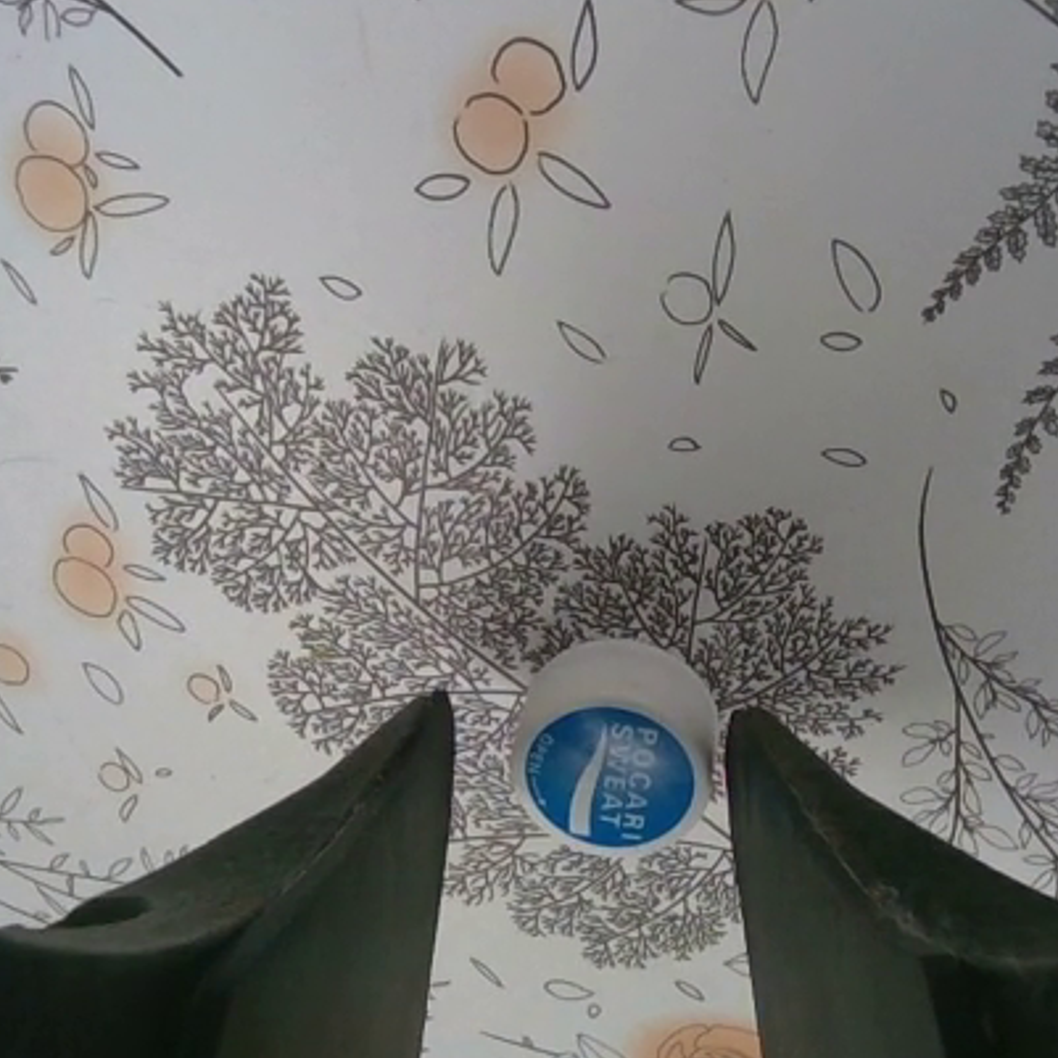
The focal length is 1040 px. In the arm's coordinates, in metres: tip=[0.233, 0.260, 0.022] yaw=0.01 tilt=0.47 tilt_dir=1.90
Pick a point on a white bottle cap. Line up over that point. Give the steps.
White bottle cap: pixel (616, 734)
Spot straight below the gripper: (589, 725)
Error right in the image ≈ 0.005 m
Error up in the image ≈ 0.003 m
Image right, in the arm's axes = (cos(yaw), sin(yaw)) = (cos(0.01), sin(0.01)) = (1.000, 0.010)
Image up, in the arm's axes = (-sin(yaw), cos(yaw)) = (-0.010, 1.000)
Move = error right × image right + error up × image up = 0.005 × (1.000, 0.010) + 0.003 × (-0.010, 1.000) = (0.005, 0.003) m
New position = tip + move = (0.233, 0.260) + (0.005, 0.003) = (0.238, 0.263) m
Distance to move = √(0.005² + 0.003²) = 0.006 m
Lined up before moving (within 0.02 m)? 0.006 < 0.02, so yes
